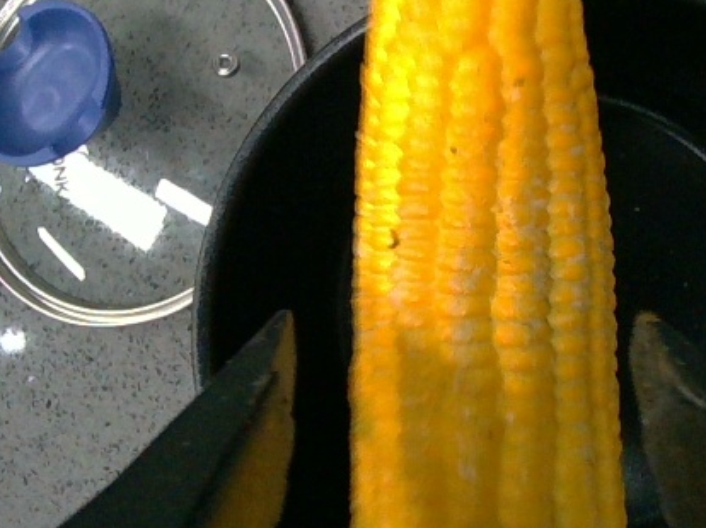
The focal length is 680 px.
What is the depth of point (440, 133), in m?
0.121
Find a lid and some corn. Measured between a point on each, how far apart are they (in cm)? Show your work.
Lid: at (152, 21), depth: about 28.9 cm
Corn: at (486, 431), depth: about 10.7 cm
Gap in the image plane: about 15.9 cm
Depth gap = 28.9 - 10.7 = 18.2 cm
Straight-line distance = sqrt(gap in the image plane^2 + depth gap^2) = sqrt(15.9^2 + 18.2^2) = 24.2 cm
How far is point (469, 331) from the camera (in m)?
0.111
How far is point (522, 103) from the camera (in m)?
0.121
